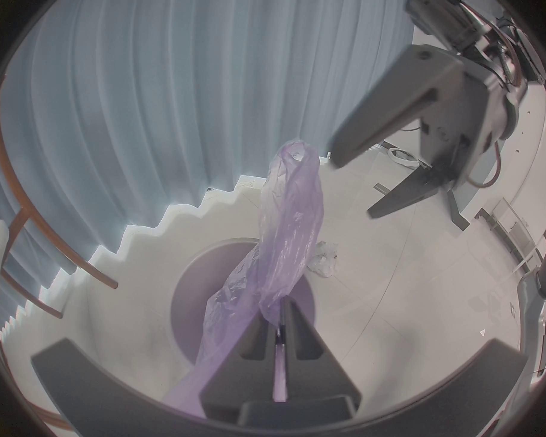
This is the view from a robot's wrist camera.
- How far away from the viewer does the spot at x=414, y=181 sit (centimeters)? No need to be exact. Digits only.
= 11
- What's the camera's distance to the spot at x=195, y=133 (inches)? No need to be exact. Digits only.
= 19
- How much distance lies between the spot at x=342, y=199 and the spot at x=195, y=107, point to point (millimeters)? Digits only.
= 776
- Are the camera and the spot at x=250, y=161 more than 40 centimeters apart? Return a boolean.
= True
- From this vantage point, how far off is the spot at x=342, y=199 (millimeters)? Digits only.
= 781
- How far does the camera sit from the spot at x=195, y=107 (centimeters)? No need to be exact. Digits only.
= 42
